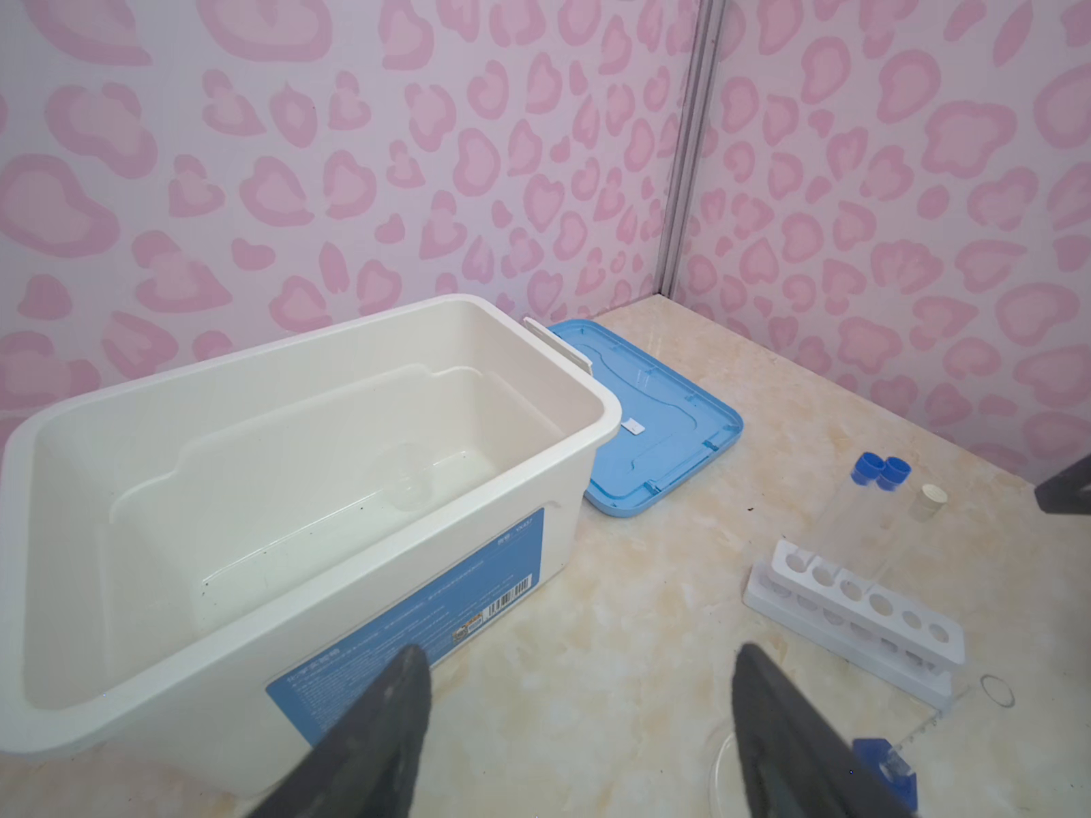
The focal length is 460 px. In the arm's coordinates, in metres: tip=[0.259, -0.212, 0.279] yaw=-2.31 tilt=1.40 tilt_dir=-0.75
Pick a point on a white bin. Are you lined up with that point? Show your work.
White bin: at (436, 567)
Going straight down, the gripper lands: below the picture
Gap right in the picture ≈ -0.073 m
Gap up in the picture ≈ 0.125 m
Picture right, in the arm's axes = (cos(yaw), sin(yaw)) = (cos(-2.31), sin(-2.31)) = (-0.674, -0.739)
Picture up, in the arm's axes = (-sin(yaw), cos(yaw)) = (0.739, -0.674)
Move = gap right · picture right + gap up · picture up = -0.073 · (-0.674, -0.739) + 0.125 · (0.739, -0.674) = (0.142, -0.030) m
Goal = tip + move = (0.259, -0.212) + (0.142, -0.030) = (0.401, -0.242) m
Distance to move = √(0.142² + (-0.030)²) = 0.145 m
Lined up (within 0.02 m)? 0.145 ≥ 0.02, so no
